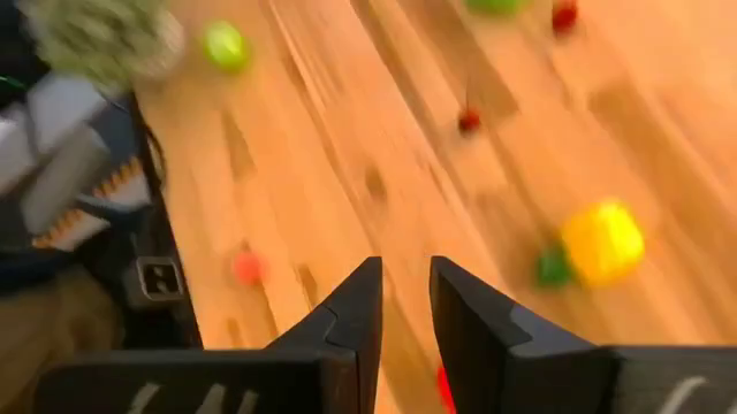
**Question:** If the green fruit @ [226, 45] and the red ball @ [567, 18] traded places in a tray, with the green fruit @ [226, 45] moving to where the red ball is, which way in the image would the green fruit @ [226, 45] move, left or right?
**Answer:** right

**Question:** Moving rightward in the image from the green fruit @ [226, 45], is the gripper heading away from or toward the red ball?
**Answer:** toward

